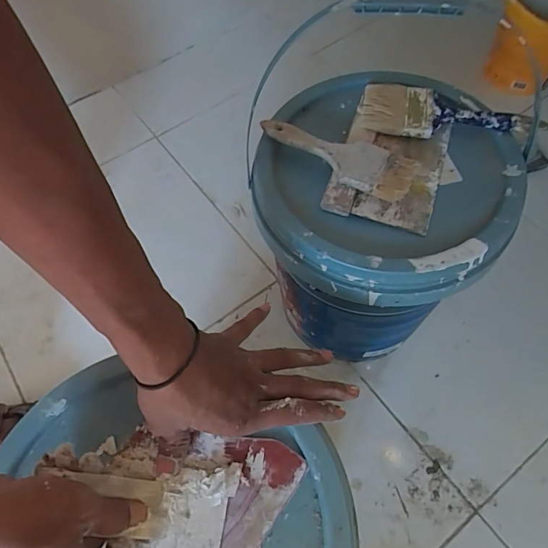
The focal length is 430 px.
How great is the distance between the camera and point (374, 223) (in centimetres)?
46.8

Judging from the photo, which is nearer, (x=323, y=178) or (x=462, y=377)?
(x=323, y=178)

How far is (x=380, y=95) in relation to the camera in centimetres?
53.3

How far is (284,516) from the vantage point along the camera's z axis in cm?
34.0

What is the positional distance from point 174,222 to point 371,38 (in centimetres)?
77.9

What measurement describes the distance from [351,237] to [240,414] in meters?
0.224

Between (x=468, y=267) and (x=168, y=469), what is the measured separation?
344 millimetres

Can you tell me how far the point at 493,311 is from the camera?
82.3 centimetres

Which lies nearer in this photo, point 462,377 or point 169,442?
point 169,442

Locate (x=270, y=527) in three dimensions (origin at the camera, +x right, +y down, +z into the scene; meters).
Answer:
(-0.003, 0.198, 0.337)

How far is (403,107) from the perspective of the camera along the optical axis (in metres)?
0.523

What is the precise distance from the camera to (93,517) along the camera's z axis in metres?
0.282

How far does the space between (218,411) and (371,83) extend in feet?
1.521

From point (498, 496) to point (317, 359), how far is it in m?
0.489

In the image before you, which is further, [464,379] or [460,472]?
[464,379]

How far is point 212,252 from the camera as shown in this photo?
3.074ft

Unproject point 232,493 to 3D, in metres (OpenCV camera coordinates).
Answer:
(-0.033, 0.176, 0.344)

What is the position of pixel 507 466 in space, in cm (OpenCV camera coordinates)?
(37.4, 30.8, 69.1)

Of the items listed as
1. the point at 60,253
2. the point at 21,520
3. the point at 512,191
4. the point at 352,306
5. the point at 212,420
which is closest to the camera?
the point at 60,253

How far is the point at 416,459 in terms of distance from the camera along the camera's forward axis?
69.9 centimetres

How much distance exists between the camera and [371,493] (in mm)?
673

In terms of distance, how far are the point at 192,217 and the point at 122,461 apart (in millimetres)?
674

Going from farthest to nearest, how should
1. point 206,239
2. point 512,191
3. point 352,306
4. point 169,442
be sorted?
point 206,239 → point 352,306 → point 512,191 → point 169,442
